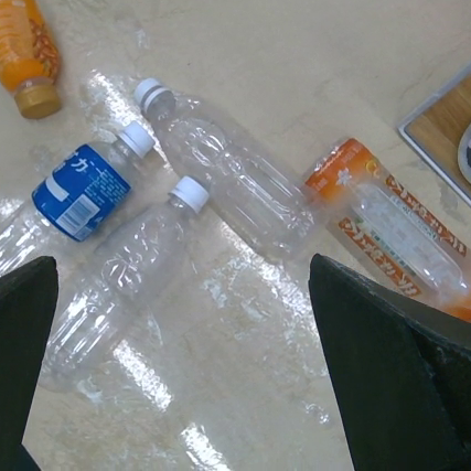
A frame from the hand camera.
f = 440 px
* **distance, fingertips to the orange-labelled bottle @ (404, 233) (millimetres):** 256
